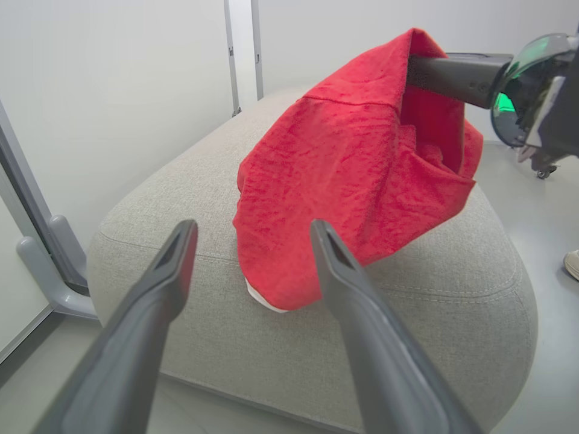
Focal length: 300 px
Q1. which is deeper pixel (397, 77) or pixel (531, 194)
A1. pixel (531, 194)

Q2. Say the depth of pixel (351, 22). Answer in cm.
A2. 112.5 cm

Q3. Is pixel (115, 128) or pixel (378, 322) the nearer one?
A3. pixel (378, 322)

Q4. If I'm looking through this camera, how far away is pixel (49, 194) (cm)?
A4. 55.5 cm

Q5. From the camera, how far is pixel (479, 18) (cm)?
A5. 101.6 cm

